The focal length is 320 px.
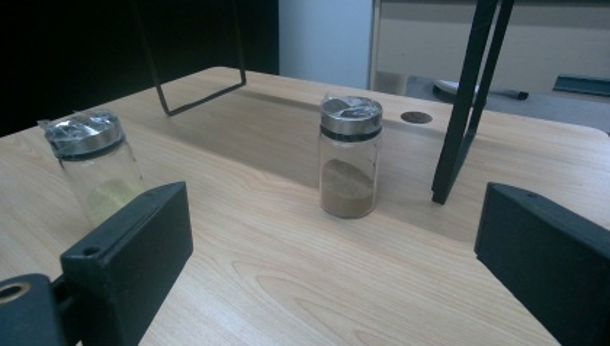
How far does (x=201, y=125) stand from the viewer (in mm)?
568

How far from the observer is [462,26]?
142.3 cm

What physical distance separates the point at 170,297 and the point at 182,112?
0.450 metres

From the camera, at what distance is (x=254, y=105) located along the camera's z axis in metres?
0.641

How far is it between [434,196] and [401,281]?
0.122m

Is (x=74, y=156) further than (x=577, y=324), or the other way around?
(x=74, y=156)

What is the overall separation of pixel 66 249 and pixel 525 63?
167.7 centimetres

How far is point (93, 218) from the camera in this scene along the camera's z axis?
0.319 metres

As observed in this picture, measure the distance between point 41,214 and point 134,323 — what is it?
406 mm

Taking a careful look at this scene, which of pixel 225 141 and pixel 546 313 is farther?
pixel 225 141

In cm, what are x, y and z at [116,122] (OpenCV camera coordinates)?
(-17.6, -4.7, 29.4)

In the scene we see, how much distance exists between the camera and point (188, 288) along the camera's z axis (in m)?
0.268

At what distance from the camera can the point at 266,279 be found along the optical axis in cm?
27.0

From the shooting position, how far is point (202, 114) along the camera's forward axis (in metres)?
0.614

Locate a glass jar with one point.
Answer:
(350,154)

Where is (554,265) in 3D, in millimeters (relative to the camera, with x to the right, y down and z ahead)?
(54, 20, 68)

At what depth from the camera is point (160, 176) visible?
0.427m

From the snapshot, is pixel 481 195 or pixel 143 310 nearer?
pixel 143 310
